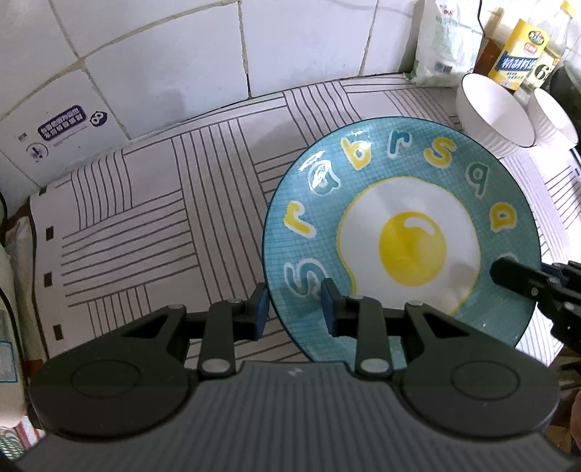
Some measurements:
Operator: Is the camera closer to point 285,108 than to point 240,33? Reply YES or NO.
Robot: NO
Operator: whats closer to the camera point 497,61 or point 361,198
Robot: Of point 497,61 and point 361,198, the camera is closer to point 361,198.
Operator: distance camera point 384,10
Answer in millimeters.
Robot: The estimated depth of point 384,10 from the camera is 213mm.
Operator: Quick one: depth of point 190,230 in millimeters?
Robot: From where the picture was taken, point 190,230 is about 207mm away.
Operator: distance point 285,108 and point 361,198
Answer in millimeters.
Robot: The distance from point 285,108 to point 361,198 is 131mm.
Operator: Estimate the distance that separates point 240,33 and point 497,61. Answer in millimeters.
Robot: The Euclidean distance from point 240,33 to point 497,61 measures 369mm.
